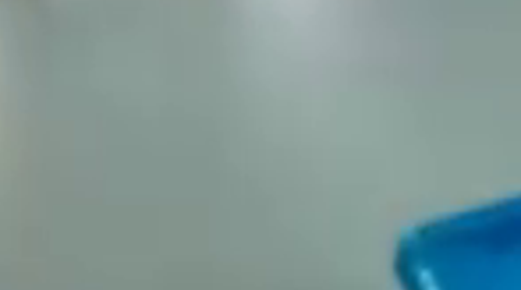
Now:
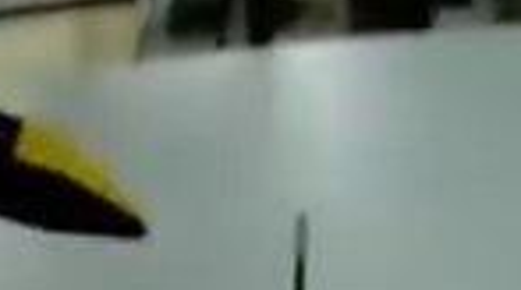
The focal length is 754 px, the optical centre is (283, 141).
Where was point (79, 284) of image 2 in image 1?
[65, 113]
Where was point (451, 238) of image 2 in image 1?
[426, 36]
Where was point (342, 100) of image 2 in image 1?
out of view
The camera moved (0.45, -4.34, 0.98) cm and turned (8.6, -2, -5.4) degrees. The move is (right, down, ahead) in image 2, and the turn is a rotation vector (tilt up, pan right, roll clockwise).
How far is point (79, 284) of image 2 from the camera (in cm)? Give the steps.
Match in image 1: (65, 113)
Lens distortion: too large to triangulate
Depth ≈ 39.1 cm
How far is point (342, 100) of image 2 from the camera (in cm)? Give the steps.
Match in image 1: out of view, so can't triangulate
Depth ≈ 62.6 cm
